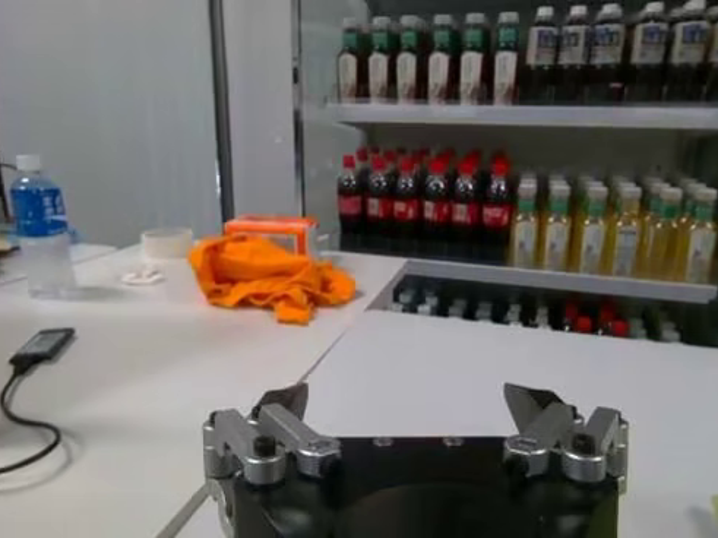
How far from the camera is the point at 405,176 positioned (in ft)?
3.694

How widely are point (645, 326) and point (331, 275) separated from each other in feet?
2.839

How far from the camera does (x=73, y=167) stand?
6.750ft

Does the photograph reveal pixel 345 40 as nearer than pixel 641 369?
No

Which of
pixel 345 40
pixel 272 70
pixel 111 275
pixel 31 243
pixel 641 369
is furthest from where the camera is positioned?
pixel 272 70

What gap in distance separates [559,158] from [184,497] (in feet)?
4.070

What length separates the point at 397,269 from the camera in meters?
0.862

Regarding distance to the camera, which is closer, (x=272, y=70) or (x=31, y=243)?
(x=31, y=243)

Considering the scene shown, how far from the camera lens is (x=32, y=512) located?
329 mm

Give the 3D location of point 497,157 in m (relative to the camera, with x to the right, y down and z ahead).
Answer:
(0.348, -0.278, 1.191)

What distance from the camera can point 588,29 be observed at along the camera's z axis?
951 mm

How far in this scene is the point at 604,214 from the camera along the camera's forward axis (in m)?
1.032

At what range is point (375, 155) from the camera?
120.8 cm

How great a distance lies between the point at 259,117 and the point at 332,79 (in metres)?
0.663

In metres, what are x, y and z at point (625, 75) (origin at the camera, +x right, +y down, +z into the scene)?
(0.554, -0.402, 0.977)

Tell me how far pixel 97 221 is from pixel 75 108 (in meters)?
0.456

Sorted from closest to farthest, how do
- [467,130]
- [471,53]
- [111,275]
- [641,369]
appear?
1. [641,369]
2. [111,275]
3. [471,53]
4. [467,130]

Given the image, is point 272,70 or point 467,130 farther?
point 272,70

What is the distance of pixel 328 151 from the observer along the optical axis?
126.5 cm

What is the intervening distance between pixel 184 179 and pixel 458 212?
1.243 m

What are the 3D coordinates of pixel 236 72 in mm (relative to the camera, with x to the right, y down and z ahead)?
(-441, -709, 1766)

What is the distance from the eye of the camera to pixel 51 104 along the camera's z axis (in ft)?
6.607

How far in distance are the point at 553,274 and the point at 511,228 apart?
0.138m
